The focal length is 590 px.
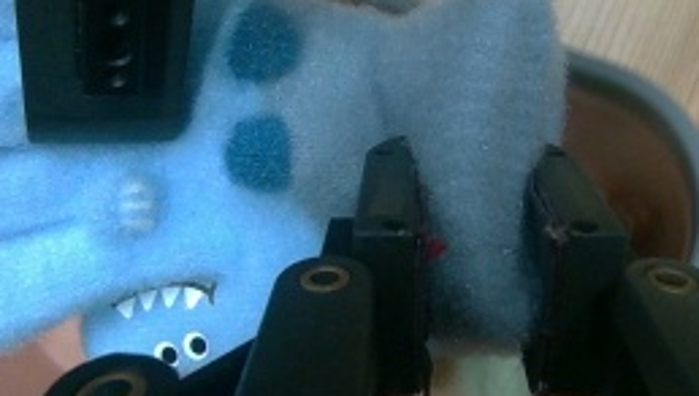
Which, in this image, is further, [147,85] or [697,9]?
[697,9]

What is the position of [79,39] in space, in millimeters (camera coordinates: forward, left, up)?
(90, 40, 24)

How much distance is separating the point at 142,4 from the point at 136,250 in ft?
0.162

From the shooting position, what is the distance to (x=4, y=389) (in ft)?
0.820

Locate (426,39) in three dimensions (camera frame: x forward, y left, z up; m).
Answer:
(0.092, -0.012, 0.025)

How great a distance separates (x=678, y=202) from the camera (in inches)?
4.94

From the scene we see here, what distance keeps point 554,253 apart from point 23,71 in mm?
81

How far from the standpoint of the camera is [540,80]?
87 mm

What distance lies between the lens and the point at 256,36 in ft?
0.364

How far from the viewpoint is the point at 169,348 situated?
129 millimetres

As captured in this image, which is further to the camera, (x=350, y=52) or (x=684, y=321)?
(x=350, y=52)

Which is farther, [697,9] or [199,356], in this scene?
[697,9]

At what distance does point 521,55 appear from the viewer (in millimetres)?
85

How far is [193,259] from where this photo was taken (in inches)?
4.73

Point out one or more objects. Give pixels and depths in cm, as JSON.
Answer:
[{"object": "fluffy light-blue glove", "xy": [283, 128], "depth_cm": 9.9}]

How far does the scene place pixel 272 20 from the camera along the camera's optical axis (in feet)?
0.353

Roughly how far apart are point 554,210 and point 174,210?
0.239ft

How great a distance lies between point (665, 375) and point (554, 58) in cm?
5.1
